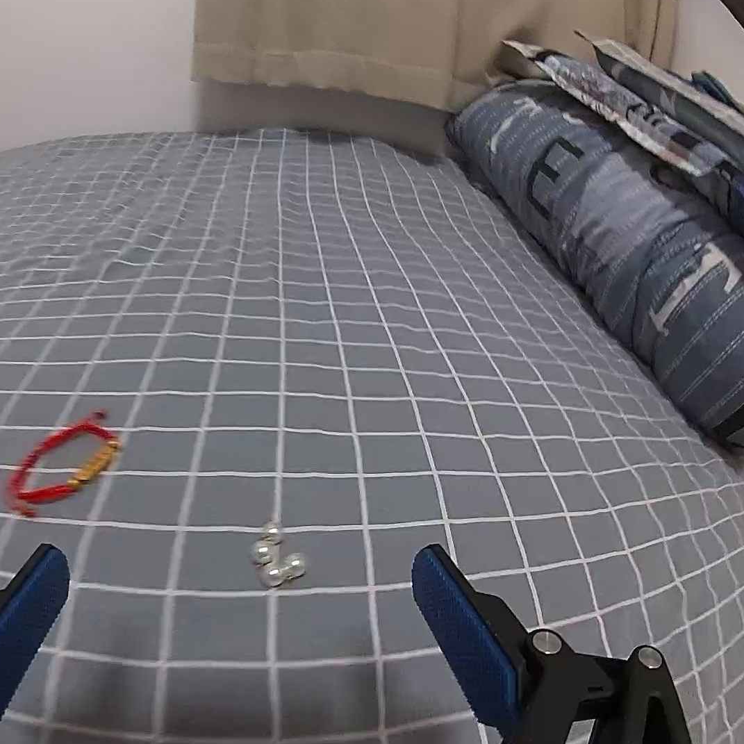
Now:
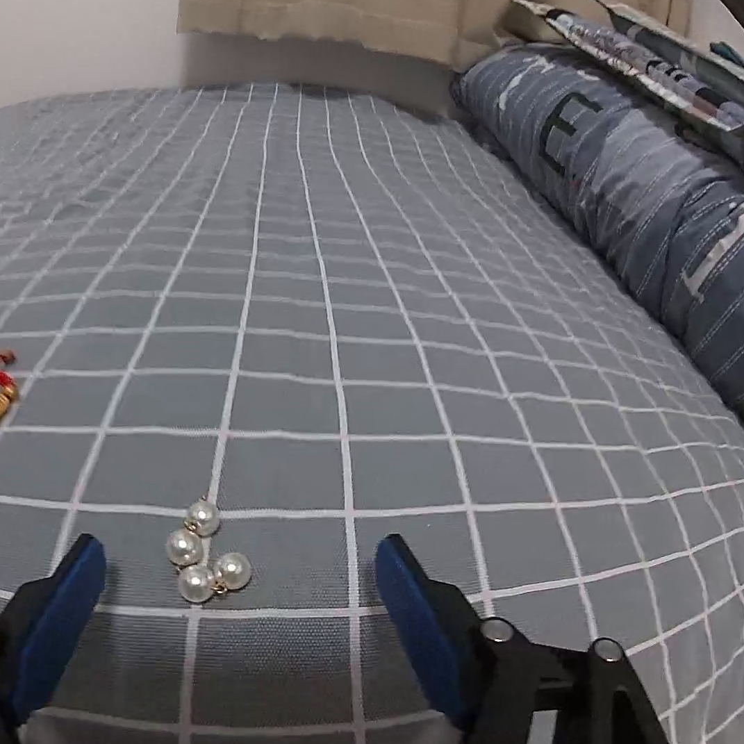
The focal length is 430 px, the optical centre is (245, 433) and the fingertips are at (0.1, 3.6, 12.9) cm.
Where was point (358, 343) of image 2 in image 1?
[368, 401]
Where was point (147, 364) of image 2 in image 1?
[216, 422]
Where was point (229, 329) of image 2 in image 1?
[273, 393]
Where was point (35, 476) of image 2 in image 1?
[147, 508]
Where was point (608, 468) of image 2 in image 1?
[558, 489]
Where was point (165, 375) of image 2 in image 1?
[231, 431]
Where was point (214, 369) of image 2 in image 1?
[266, 426]
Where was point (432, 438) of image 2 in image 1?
[422, 473]
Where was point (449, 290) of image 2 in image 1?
[439, 346]
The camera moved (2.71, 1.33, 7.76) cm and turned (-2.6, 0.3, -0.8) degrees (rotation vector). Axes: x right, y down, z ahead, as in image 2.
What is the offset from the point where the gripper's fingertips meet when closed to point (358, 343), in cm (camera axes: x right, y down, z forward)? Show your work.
In image 1: (368, 401)
Lens distortion: too large to triangulate
Depth ≈ 22.2 cm
Right of the camera ≈ 6.1 cm
Down from the camera ≈ -4.8 cm
From the fingertips = (right, down, depth) − fingertips = (6.1, -4.8, 22.2) − (0.1, 3.6, 12.9) = (6.0, -8.4, 9.3) cm
Is that point where the fingertips would close? no
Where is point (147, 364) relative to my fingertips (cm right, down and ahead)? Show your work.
In image 1: (216, 422)
Lens distortion: small
Corrected for the turn = (216, 422) rotated by (2.6, -0.3, 0.8) degrees = (214, 402)
Shift in x = 214 − 147 = 67 px
Pixels from centre = 214 − 245 = -31 px
Depth = (focal length × move right − pixels from centre × move ahead) ÷ shift = (430 × 2.71 − (-31) × 7.76) ÷ 67 = (1165.3 − (-240.56)) ÷ 67 = 1405.86 ÷ 67 = 21.0 cm
Right of the camera = (x − centre x) × depth ÷ focal length = (147 − 245) × 21.0 ÷ 430 = -4.8 cm
Down from the camera = (y − centre y) × depth ÷ focal length = (364 − 433) × 21.0 ÷ 430 = -3.4 cm
From the fingertips = (right, down, depth) − fingertips = (-4.8, -3.4, 21.0) − (0.1, 3.6, 12.9) = (-4.9, -7.0, 8.1) cm
Is that point where the fingertips would close? no
